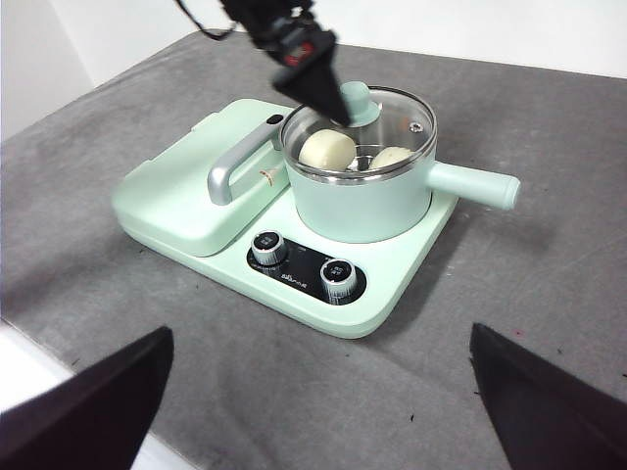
Operator: Based on the image, should the gripper go left or right to approach the ridged white bun @ (391, 157)?
Robot: right
Operator: If the gripper moves 7 in straight forward, do its fingertips overshoot the position level with the ridged white bun @ (391, 157)?
Robot: No.
Operator: is the smooth cream bun @ (326, 151) close enough for the fingertips if they can only reach 8.5 in?
Robot: No.
